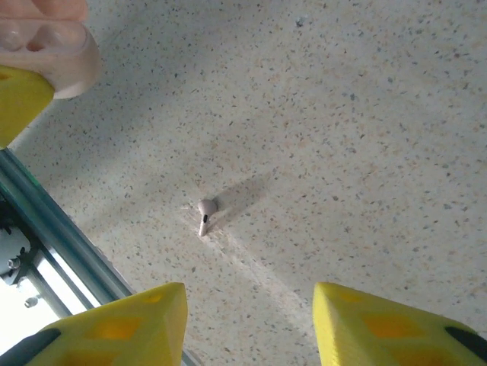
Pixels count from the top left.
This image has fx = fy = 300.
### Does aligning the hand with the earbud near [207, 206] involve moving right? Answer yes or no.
no

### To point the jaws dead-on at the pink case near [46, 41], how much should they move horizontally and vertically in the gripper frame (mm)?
left: 84 millimeters, up: 72 millimeters

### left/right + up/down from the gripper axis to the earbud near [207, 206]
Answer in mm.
left: 33 millimeters, down: 53 millimeters

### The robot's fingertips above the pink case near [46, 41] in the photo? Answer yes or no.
no

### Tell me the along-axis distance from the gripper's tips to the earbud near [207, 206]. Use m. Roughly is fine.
0.15 meters

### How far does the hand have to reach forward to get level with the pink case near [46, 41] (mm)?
68 millimeters

